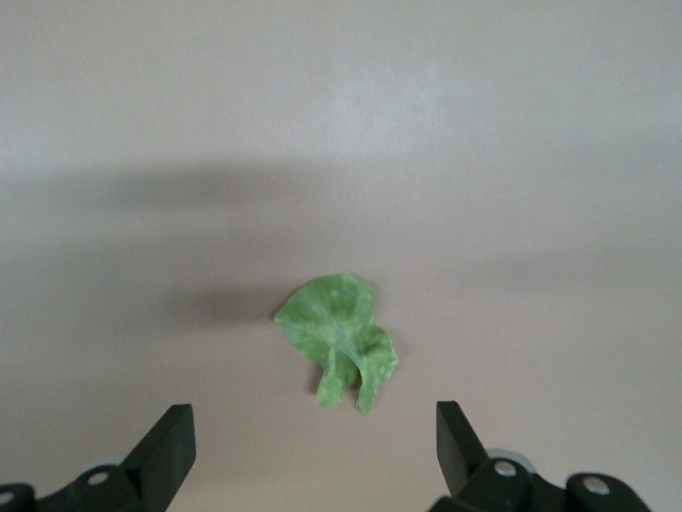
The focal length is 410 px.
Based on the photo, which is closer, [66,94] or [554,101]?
[66,94]

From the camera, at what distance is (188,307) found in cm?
34.4

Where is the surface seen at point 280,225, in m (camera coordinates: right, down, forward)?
(-0.051, -0.026, 0.335)

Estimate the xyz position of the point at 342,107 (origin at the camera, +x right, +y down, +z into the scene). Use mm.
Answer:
(-1, -116, 317)

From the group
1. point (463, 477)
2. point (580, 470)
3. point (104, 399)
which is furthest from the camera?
point (580, 470)

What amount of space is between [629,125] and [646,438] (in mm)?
314

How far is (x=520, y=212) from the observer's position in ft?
1.147

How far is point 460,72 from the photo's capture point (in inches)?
12.54

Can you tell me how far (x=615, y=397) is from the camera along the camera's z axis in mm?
403

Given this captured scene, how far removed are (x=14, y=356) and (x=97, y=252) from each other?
118 millimetres

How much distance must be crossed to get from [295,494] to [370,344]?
0.177 metres

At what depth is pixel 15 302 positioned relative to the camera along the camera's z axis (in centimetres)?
33.0

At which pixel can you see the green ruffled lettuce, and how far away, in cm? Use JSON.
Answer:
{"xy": [341, 341], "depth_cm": 33.3}

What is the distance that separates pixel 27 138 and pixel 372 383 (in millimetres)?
328

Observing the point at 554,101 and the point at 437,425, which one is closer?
the point at 437,425

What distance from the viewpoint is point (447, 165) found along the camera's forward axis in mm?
335

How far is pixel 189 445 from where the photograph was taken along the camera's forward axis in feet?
0.480

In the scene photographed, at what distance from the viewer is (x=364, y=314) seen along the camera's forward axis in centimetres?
34.6
